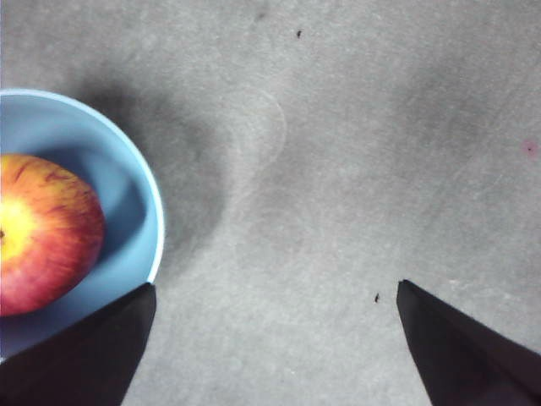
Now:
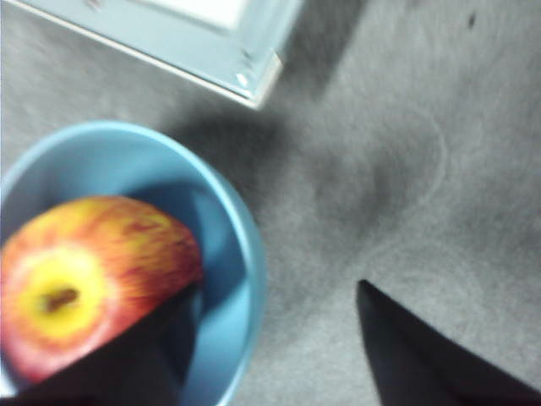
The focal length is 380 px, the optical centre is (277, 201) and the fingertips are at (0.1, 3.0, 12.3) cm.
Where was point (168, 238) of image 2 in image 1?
[79, 188]
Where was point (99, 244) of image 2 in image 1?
[25, 188]
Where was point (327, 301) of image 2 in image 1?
[209, 237]
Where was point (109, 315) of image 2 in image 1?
[39, 242]
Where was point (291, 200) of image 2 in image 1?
[176, 162]
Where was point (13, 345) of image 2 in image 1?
out of view
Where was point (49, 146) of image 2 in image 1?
out of view
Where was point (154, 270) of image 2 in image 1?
[73, 209]
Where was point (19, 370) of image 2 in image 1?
out of view
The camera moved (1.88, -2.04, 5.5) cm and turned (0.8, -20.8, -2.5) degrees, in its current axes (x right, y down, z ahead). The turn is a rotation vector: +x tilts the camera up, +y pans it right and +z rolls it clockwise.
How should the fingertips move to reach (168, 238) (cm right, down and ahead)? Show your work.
Same point in image 1: (79, 188)
Lens distortion: small
Without the rotation = (79, 188) rotated by (-0.8, 20.8, 2.5) degrees = (233, 190)
Parallax in x = 233 - 168 = 65 px
Pixels from centre = 233 - 277 = -44 px
Depth = (focal length × move right - pixels from centre × move ahead) / parallax = (380 × 1.88 - (-44) × 5.5) / 65 = (714.4 - (-242)) / 65 = 956.4 / 65 = 14.7 cm
Right of the camera = (x - centre x) × depth / focal length = (168 - 277) × 14.7 / 380 = -4.2 cm
Down from the camera = (y - centre y) × depth / focal length = (238 - 201) × 14.7 / 380 = 1.4 cm
From the fingertips = (right, down, depth) - fingertips = (-4.2, 1.4, 14.7) - (0.1, 3.0, 12.3) = (-4.3, -1.6, 2.4) cm
Would closing now pinch that exact spot? no
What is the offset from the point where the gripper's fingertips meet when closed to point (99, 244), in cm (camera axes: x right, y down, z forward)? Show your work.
Same point in image 1: (25, 188)
Lens distortion: small
Without the rotation = (25, 188) rotated by (-0.8, 20.8, 2.5) degrees = (192, 188)
Parallax in x = 192 - 99 = 93 px
Pixels from centre = 192 - 277 = -85 px
Depth = (focal length × move right - pixels from centre × move ahead) / parallax = (380 × 1.88 - (-85) × 5.5) / 93 = (714.4 - (-467.5)) / 93 = 1181.9 / 93 = 12.7 cm
Right of the camera = (x - centre x) × depth / focal length = (99 - 277) × 12.7 / 380 = -5.9 cm
Down from the camera = (y - centre y) × depth / focal length = (244 - 201) × 12.7 / 380 = 1.4 cm
From the fingertips = (right, down, depth) - fingertips = (-5.9, 1.4, 12.7) - (0.1, 3.0, 12.3) = (-6.0, -1.6, 0.4) cm
Would closing now pinch that exact spot? no
